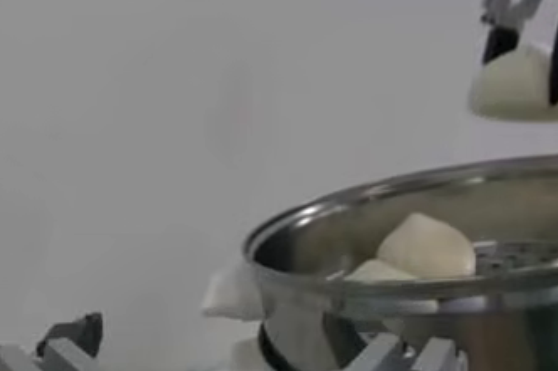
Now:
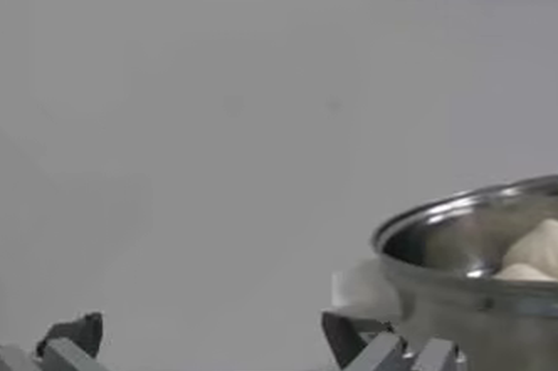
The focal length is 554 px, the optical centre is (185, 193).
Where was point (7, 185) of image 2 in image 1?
out of view
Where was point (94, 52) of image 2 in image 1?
out of view
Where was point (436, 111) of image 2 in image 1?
[325, 110]
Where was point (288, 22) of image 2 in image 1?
[180, 27]
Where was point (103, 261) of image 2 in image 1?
[7, 270]
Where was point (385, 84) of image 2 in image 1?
[277, 86]
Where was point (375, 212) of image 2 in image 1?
[273, 209]
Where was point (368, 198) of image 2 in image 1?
[266, 197]
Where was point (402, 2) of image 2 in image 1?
[289, 6]
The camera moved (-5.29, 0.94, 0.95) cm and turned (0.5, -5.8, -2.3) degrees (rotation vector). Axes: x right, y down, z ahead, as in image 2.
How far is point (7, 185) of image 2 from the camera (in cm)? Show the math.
In image 1: out of view, so can't triangulate
Estimated depth ≈ 69.9 cm
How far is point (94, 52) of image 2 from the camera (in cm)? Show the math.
In image 1: out of view, so can't triangulate
Estimated depth ≈ 67.4 cm
